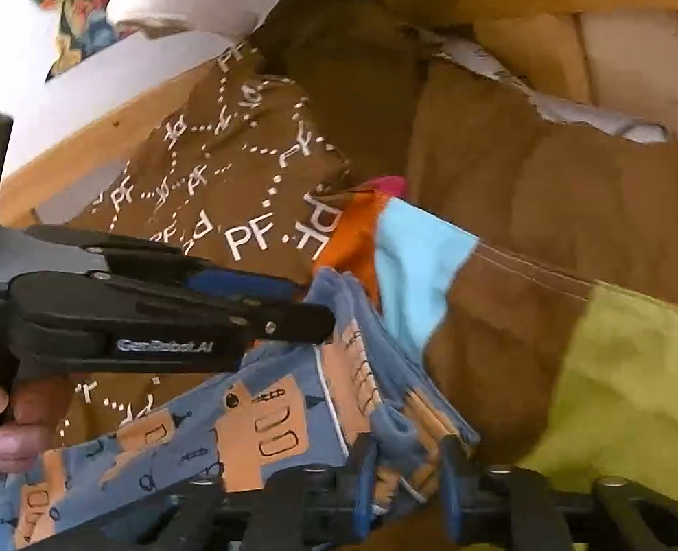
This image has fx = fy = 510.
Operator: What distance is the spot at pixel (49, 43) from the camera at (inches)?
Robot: 22.1 inches
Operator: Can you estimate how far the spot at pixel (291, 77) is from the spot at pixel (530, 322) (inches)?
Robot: 13.8 inches
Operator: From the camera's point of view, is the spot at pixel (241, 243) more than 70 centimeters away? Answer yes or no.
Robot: no
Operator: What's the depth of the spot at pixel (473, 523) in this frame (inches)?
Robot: 3.3 inches
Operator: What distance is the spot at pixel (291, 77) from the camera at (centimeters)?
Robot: 42.1 centimeters
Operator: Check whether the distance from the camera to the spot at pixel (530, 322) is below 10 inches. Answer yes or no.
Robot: yes
